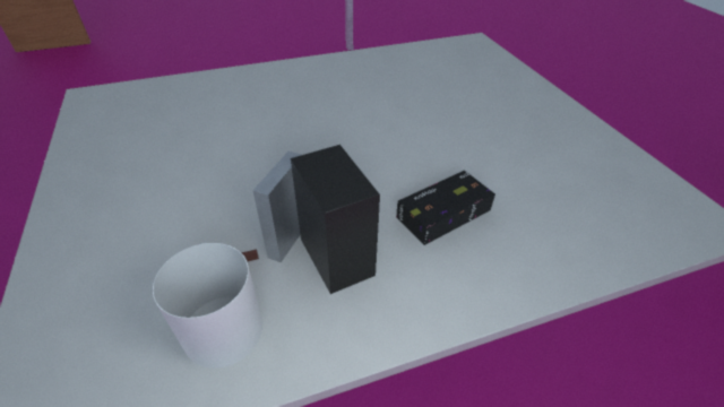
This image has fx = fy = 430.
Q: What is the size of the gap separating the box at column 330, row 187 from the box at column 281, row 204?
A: Around 0.7 cm.
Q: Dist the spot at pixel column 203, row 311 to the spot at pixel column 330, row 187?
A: Around 31.2 cm.
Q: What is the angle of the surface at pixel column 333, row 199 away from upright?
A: Around 90 deg.
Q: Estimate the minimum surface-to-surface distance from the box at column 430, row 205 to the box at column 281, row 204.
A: Around 18.2 cm.
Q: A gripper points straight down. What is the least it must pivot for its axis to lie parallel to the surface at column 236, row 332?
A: Around 1 deg.
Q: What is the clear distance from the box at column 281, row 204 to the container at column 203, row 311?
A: Around 9.6 cm.
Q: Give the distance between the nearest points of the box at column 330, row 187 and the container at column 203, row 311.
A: Around 12.2 cm.
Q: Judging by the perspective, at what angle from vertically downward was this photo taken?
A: Around 46 deg.
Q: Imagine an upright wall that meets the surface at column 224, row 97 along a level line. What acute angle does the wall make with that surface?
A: Around 90 deg.
